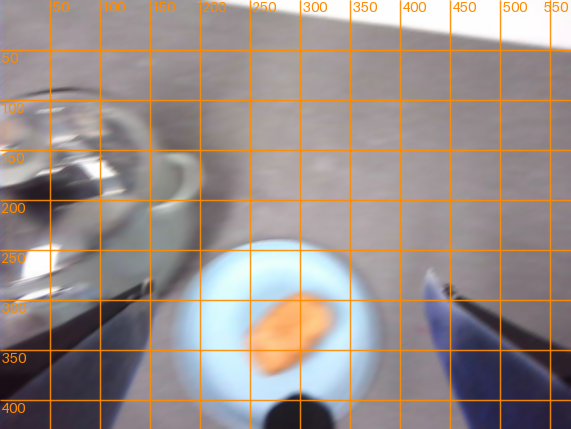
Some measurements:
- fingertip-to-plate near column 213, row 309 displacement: 8.7 centimeters to the left, 18.8 centimeters down and 26.2 centimeters forward
